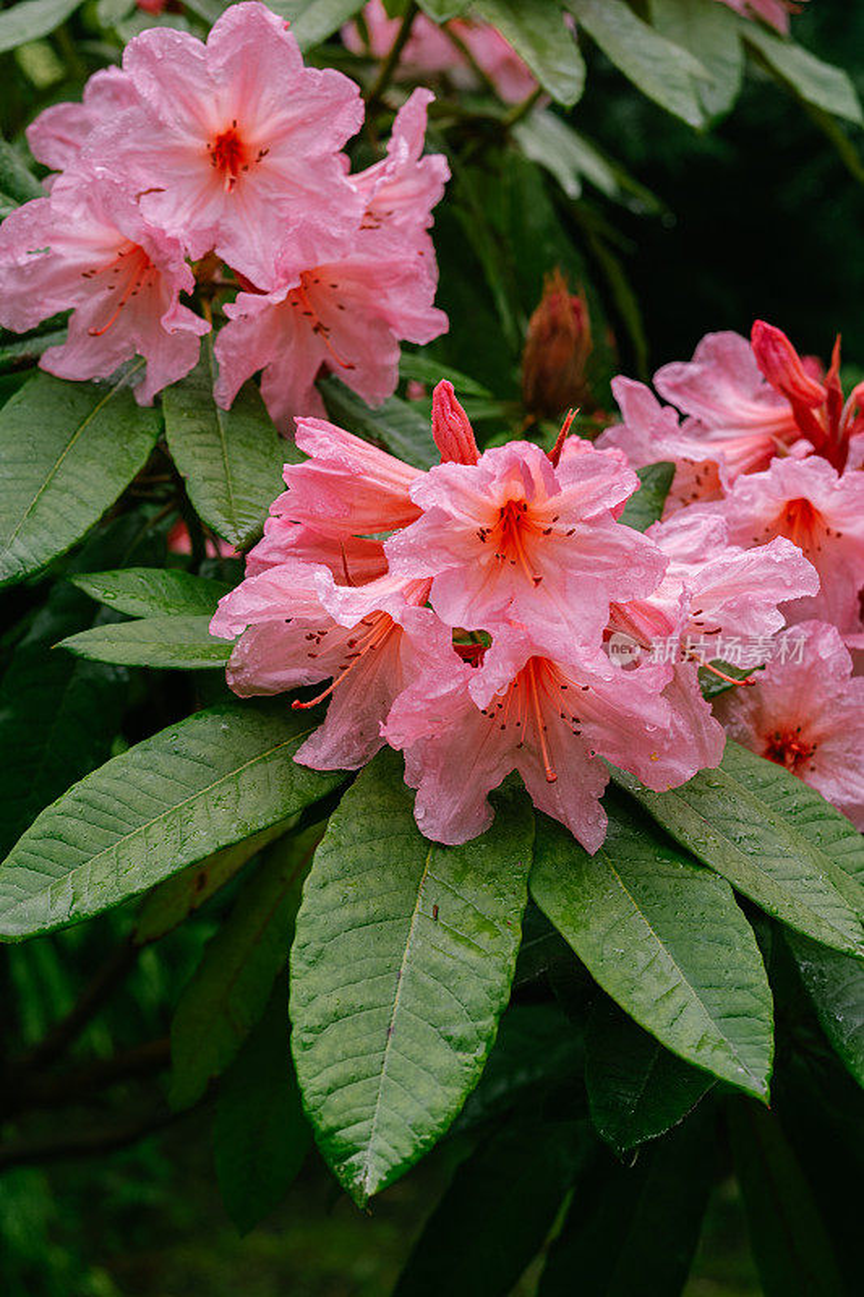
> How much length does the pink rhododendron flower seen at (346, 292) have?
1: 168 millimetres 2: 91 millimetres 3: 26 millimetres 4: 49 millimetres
2
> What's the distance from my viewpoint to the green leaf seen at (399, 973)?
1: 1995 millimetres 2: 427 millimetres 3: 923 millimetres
2
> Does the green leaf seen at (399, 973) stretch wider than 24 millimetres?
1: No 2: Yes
2
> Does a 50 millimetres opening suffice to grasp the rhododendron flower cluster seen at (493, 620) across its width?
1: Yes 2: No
2
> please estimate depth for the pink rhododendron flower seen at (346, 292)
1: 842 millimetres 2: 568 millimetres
2
